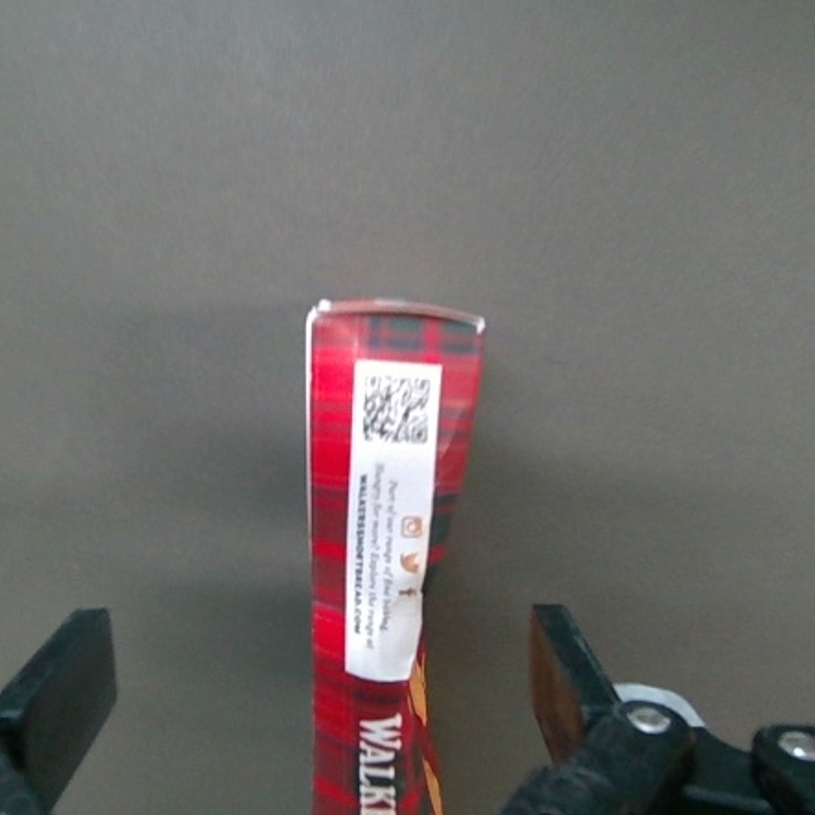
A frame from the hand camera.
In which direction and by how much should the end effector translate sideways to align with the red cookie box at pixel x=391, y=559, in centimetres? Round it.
right: 2 centimetres
